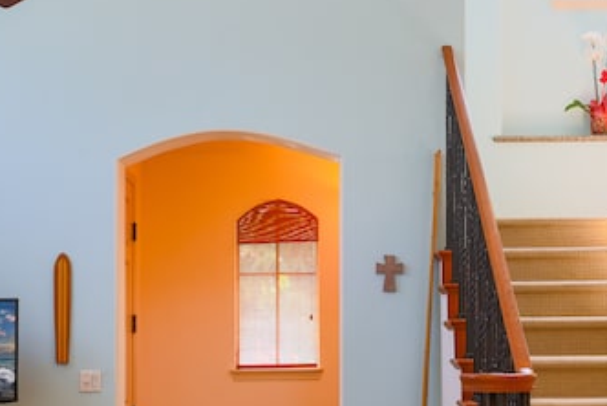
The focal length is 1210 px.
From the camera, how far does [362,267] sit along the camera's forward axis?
21.8ft

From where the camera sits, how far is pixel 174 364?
839 centimetres

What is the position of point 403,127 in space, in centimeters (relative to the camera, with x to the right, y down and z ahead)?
(55, -42, 673)

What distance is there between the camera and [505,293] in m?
4.85

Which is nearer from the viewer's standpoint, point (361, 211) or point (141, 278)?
point (361, 211)

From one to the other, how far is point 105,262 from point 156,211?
1862 mm

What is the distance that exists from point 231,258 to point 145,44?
7.17 ft

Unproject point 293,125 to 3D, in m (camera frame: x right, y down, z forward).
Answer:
(-0.06, -0.43, 6.75)

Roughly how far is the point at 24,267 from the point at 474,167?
8.42ft

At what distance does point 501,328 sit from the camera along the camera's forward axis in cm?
484

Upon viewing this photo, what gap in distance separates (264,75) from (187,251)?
2107 mm

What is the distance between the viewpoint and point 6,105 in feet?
22.0

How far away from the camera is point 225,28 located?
6773mm

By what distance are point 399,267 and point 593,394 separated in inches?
52.5

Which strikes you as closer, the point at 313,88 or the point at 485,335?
the point at 485,335

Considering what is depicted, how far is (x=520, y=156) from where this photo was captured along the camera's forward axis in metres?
8.39

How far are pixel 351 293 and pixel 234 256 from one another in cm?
201

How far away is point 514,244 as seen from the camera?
687cm

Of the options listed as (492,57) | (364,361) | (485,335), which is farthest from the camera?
(492,57)

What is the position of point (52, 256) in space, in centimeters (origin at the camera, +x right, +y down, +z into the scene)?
(-138, 30, 664)

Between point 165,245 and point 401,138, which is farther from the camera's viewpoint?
point 165,245

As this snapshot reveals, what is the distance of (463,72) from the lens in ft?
22.1

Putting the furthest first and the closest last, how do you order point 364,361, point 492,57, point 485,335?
point 492,57 > point 364,361 > point 485,335
